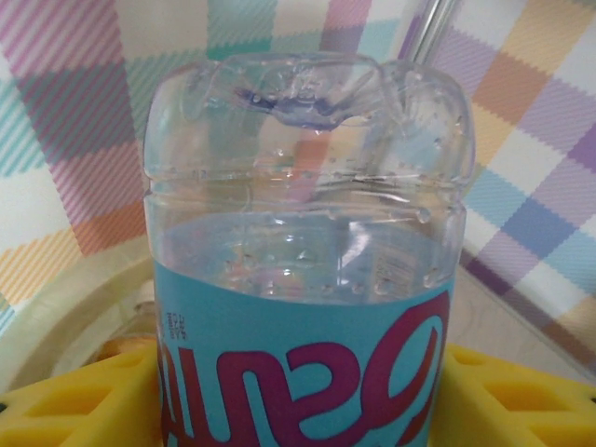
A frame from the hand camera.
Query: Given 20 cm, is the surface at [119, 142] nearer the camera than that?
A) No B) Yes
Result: A) No
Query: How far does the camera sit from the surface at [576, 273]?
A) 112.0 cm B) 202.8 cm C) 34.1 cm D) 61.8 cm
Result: D) 61.8 cm
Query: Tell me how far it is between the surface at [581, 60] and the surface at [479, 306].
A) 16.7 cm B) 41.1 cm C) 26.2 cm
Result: B) 41.1 cm
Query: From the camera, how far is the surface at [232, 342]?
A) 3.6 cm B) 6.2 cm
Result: B) 6.2 cm
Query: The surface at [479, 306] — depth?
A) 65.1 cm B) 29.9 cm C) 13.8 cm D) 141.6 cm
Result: A) 65.1 cm
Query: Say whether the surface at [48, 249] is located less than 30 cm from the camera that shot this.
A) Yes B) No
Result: B) No
